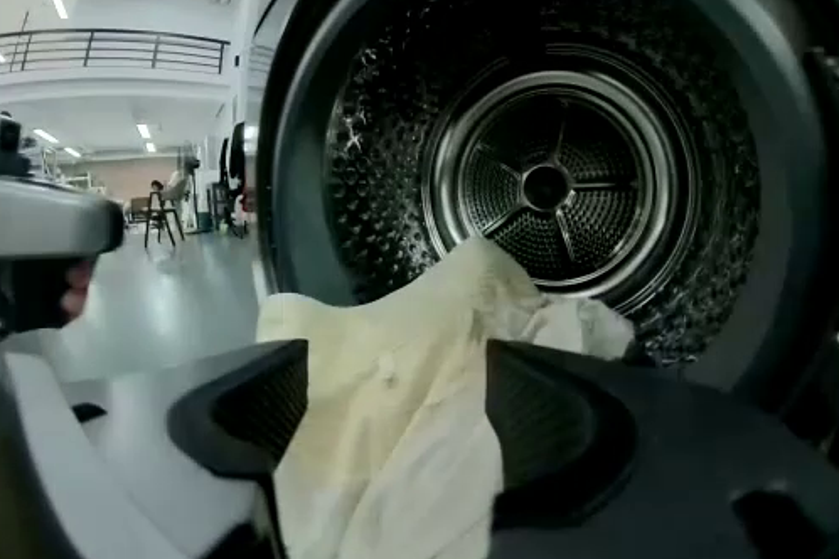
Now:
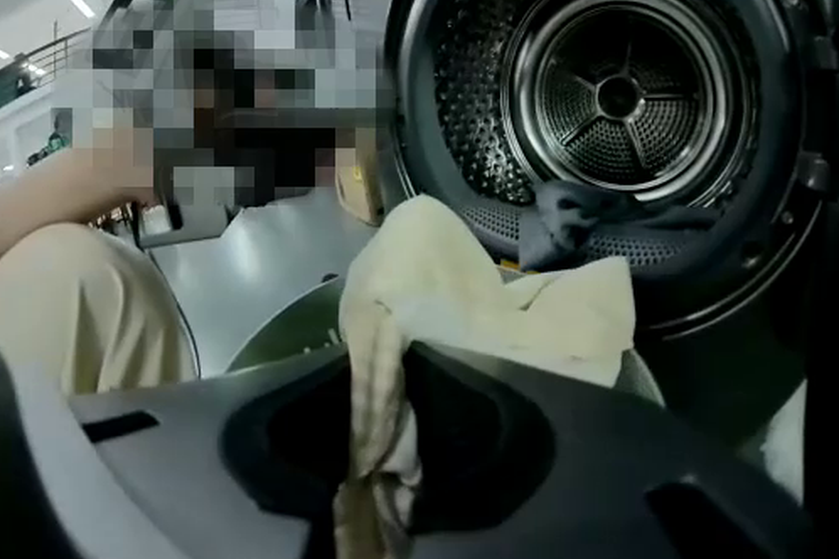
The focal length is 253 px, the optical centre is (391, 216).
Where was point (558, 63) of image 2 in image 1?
[484, 148]
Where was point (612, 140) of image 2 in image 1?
[538, 233]
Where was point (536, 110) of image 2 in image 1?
[458, 200]
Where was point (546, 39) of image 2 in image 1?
[473, 123]
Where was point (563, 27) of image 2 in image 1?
[493, 110]
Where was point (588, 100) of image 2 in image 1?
[514, 189]
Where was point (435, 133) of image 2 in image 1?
[316, 231]
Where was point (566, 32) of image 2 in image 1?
[496, 116]
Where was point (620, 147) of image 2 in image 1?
[547, 240]
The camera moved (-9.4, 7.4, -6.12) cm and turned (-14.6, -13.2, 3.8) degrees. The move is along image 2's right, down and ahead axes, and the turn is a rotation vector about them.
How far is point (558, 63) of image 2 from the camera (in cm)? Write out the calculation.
Match in image 1: (484, 148)
Lens distortion: too large to triangulate
Estimated depth ≈ 51.7 cm
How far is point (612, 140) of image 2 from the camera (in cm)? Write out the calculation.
Match in image 1: (538, 233)
Lens distortion: too large to triangulate
Estimated depth ≈ 47.5 cm
